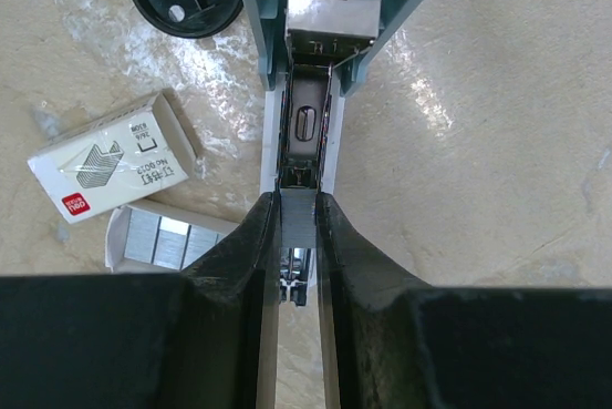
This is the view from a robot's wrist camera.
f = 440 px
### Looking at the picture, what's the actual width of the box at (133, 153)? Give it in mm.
32 mm

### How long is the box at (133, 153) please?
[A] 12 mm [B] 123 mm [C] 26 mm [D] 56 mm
D

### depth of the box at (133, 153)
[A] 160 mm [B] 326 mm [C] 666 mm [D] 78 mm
A

